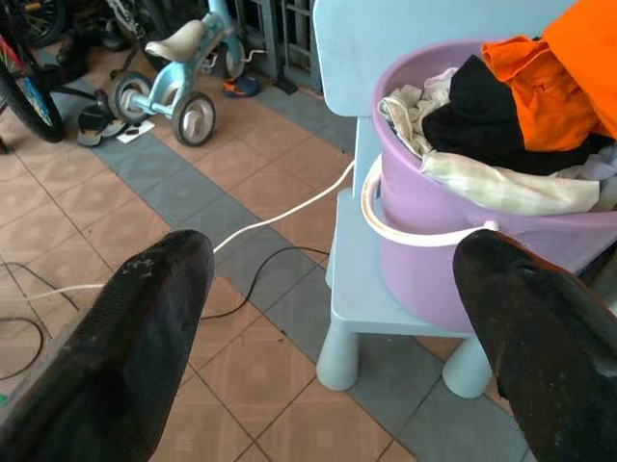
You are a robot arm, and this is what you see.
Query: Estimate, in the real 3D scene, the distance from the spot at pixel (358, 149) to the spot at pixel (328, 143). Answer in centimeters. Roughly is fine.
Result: 65 cm
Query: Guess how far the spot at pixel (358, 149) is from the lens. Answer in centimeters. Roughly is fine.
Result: 68 cm
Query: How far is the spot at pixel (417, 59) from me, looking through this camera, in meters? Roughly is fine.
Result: 0.50 m
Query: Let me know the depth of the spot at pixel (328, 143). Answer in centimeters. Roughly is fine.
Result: 132 cm
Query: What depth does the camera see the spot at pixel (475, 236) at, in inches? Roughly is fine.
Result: 4 in
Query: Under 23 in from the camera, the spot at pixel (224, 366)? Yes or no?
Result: no
